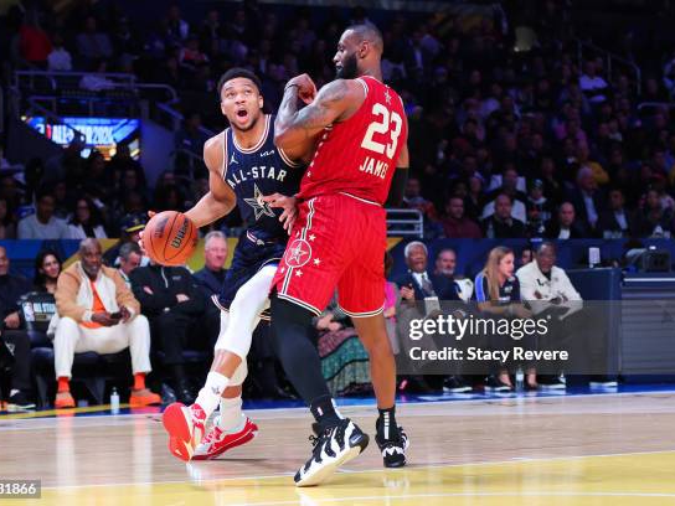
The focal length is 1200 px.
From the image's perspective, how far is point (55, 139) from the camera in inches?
586

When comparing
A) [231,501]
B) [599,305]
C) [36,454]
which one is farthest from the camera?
[599,305]

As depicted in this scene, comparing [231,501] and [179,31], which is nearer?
[231,501]

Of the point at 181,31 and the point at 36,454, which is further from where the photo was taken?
the point at 181,31

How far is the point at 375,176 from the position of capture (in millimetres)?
5361

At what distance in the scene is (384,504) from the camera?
14.6ft

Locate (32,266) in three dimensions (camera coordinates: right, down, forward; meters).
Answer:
(-2.62, 0.11, 10.30)

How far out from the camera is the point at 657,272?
445 inches

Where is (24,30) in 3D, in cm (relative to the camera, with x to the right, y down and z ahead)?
(-414, -294, 1585)

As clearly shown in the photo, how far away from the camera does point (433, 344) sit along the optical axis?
10719 mm

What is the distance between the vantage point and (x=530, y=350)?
10.9 meters

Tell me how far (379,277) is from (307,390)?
2.38 feet

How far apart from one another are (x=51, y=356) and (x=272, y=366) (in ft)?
6.09

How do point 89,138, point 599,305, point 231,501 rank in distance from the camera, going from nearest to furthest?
point 231,501 → point 599,305 → point 89,138

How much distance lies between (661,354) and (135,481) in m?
7.29

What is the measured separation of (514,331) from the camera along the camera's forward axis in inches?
428

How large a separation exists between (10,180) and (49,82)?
378 centimetres

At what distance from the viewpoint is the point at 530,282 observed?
1110 centimetres

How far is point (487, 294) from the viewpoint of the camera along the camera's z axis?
10.9 meters

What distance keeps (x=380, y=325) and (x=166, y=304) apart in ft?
16.0

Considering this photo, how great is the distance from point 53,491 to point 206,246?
18.1 feet

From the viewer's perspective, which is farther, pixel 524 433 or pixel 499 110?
pixel 499 110

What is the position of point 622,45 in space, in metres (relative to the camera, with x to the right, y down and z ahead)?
(4.97, -3.63, 21.05)
